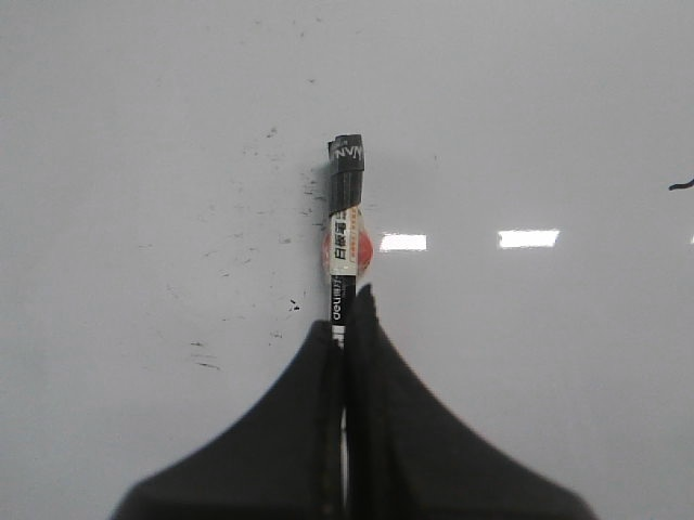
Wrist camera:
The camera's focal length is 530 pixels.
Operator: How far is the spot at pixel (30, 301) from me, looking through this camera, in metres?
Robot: Around 0.321 metres.
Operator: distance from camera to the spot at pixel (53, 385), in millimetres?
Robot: It's 315 millimetres away.
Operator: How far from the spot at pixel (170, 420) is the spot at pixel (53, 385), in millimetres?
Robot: About 72 millimetres, straight-line.
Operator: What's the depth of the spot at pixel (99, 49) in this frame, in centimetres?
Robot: Maybe 33.7 centimetres.
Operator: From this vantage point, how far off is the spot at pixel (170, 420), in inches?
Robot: Close to 12.5 inches.
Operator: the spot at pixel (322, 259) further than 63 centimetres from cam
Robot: no
